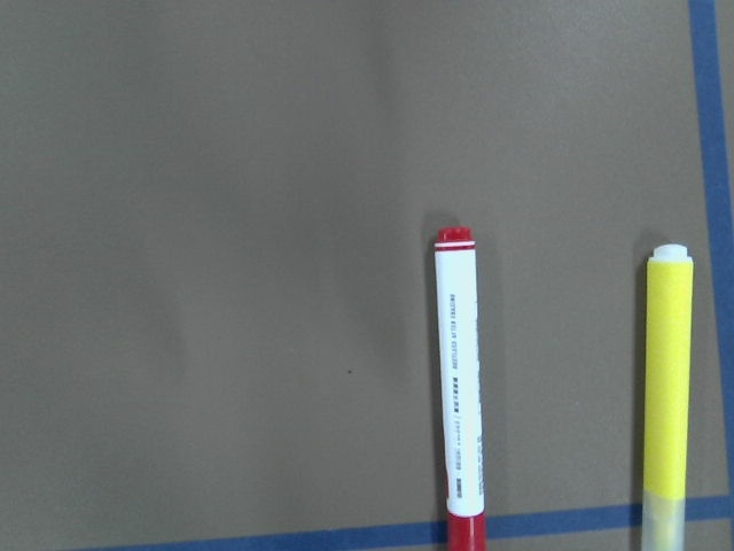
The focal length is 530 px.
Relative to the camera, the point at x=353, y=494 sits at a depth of 21.7 cm.
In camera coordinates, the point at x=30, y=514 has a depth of 22.9 cm.
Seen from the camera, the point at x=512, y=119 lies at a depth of 19.7 cm.
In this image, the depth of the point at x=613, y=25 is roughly 19.1 cm.
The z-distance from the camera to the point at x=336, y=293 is 20.8 cm.
